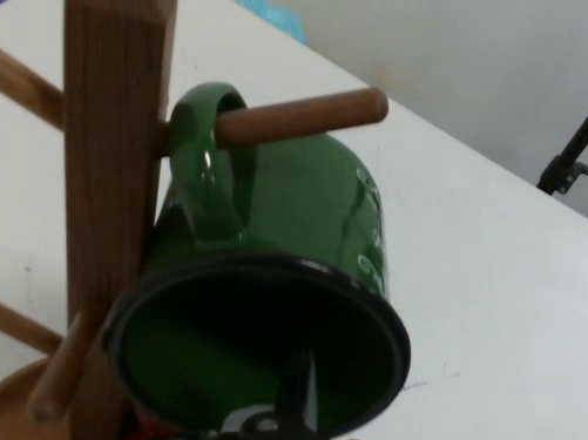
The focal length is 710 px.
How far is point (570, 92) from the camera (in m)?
1.023
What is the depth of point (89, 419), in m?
0.305
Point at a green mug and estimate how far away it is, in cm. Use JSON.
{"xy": [265, 266], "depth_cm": 18.2}
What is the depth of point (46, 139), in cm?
52.0
